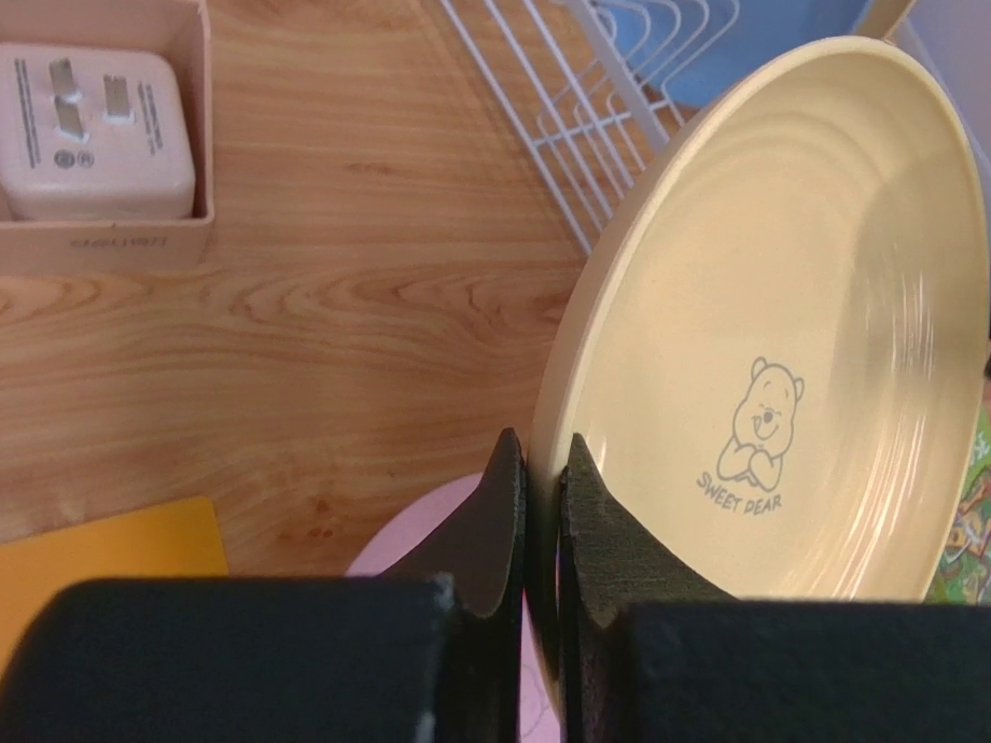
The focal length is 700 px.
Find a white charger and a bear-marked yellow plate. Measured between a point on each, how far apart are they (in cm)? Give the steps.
White charger: pixel (87, 120), depth ≈ 23.2 cm
Bear-marked yellow plate: pixel (767, 367), depth ≈ 18.9 cm
Gap across the image ≈ 22.9 cm
Depth gap = 23.2 - 18.9 = 4.3 cm
Distance = sqrt(gap across the image^2 + depth gap^2) = sqrt(22.9^2 + 4.3^2) = 23.3 cm
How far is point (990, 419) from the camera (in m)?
0.62
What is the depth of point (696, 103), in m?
0.47
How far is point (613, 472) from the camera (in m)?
0.16
